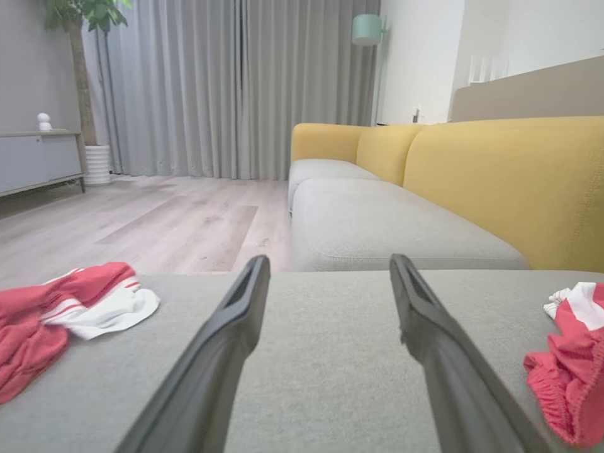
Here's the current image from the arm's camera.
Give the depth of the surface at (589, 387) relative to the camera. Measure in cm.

18.2 cm

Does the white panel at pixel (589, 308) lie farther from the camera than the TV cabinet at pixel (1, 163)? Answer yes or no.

no

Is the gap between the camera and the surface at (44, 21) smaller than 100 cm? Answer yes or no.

no

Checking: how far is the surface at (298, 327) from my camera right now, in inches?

13.0 in

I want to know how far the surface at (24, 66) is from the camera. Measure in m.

2.446 m

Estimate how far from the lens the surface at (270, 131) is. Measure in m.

3.696 m

